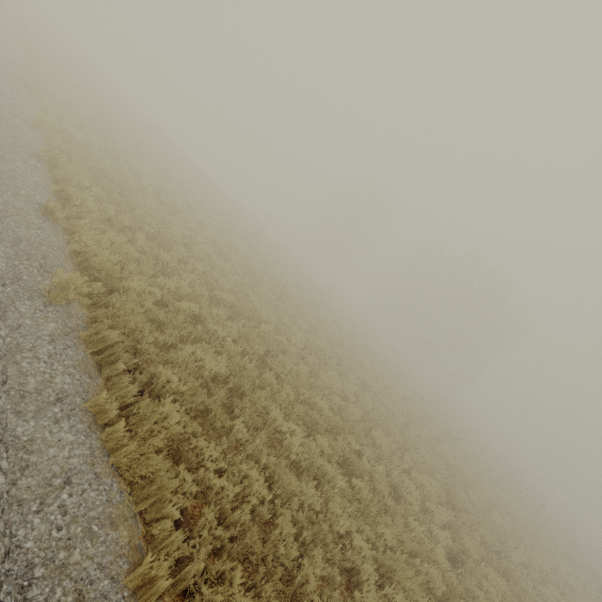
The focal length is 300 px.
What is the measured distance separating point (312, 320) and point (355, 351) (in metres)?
4.55

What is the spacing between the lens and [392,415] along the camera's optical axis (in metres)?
14.8

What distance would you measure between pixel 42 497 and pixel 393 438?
11928 millimetres

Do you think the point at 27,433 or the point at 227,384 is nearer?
the point at 27,433

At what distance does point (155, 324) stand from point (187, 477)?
3735mm

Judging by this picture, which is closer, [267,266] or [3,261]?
[3,261]

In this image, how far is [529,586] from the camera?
35.4ft

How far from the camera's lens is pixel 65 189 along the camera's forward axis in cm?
750

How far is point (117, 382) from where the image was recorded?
4734mm

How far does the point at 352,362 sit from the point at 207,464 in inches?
449

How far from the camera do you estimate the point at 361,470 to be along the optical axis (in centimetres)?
812

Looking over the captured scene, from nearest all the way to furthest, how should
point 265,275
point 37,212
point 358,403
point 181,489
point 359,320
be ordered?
point 181,489 → point 37,212 → point 358,403 → point 265,275 → point 359,320

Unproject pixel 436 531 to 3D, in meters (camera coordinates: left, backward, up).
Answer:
(-3.70, -8.19, -6.28)

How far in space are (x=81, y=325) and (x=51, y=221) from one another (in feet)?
9.77

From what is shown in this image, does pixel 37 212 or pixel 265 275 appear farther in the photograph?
pixel 265 275

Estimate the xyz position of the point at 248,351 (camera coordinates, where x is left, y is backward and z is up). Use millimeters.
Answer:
(1516, -8742, -1462)

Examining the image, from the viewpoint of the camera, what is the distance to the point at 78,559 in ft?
8.86

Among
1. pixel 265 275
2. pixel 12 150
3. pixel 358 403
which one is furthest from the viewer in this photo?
pixel 265 275

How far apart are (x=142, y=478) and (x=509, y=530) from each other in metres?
17.4

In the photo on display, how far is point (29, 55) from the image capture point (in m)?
16.4

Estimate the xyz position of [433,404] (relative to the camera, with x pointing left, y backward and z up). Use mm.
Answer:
(-10915, -24859, -8584)
